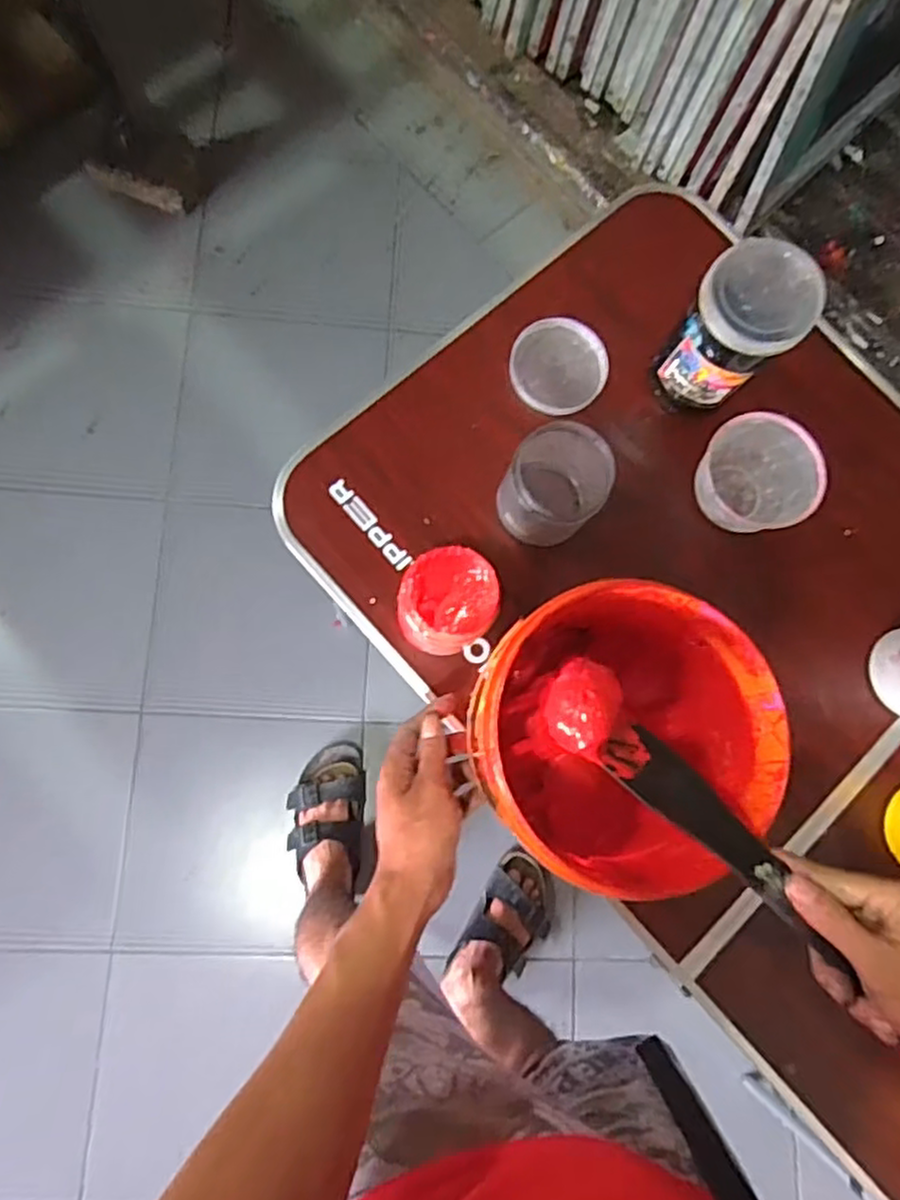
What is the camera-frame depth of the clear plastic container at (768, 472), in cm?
71.0
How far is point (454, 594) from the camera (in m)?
0.596
